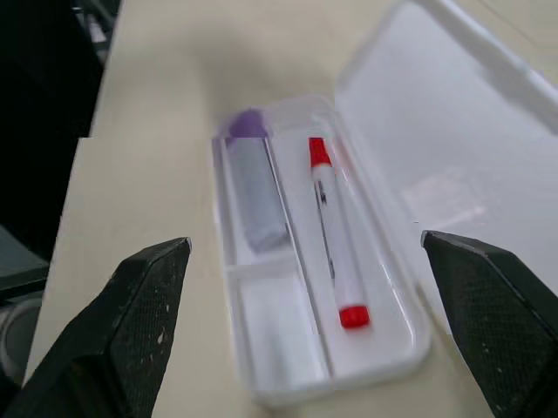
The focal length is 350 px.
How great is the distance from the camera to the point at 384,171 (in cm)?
20.1

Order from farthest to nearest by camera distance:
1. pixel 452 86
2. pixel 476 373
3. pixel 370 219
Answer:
pixel 370 219 → pixel 452 86 → pixel 476 373

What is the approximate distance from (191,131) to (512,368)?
248 millimetres

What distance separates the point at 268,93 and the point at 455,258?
0.768 feet

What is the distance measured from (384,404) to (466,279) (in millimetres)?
95

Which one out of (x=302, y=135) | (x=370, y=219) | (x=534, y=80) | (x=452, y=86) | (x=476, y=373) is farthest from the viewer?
(x=302, y=135)

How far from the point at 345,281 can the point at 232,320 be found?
61 mm

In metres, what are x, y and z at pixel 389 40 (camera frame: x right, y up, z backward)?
(0.070, 0.104, -0.210)

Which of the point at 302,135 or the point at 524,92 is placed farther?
the point at 302,135

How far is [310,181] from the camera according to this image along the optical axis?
0.22 meters

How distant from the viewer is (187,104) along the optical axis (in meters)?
0.29

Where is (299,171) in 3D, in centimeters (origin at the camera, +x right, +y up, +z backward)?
(1.6, 2.5, -22.7)

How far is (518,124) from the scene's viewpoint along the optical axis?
13.6 cm

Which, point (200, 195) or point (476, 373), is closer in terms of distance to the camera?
point (476, 373)

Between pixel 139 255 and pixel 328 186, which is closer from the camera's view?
pixel 139 255

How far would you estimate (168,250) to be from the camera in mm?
87

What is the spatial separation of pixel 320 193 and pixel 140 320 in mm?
154

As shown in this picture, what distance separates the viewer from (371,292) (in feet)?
0.58

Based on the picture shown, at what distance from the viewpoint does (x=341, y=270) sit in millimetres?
181

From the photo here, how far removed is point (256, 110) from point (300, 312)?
165 millimetres

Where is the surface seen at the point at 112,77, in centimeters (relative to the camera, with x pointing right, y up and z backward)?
(-15.8, 13.0, -33.3)

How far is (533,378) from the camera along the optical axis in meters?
0.06

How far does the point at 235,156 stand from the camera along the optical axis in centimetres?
24.3
